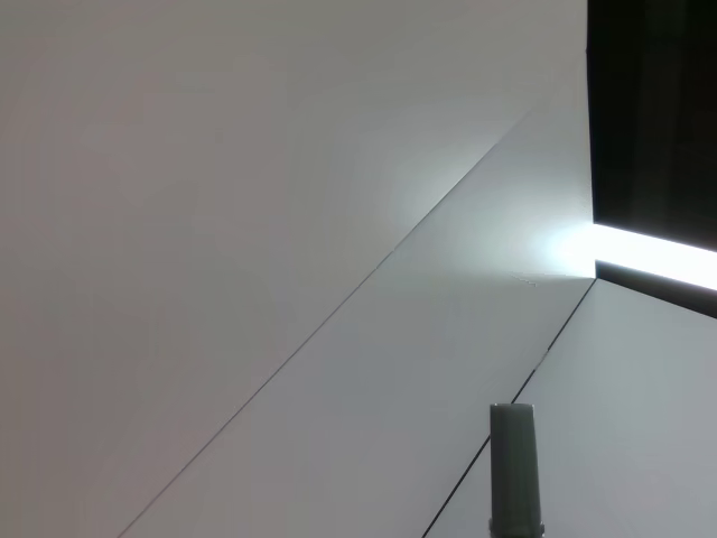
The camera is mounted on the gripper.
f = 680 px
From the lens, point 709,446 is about 912 millimeters away.
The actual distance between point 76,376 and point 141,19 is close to 226 millimeters.
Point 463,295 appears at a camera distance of 828 millimeters.
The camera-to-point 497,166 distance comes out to 811 millimeters.
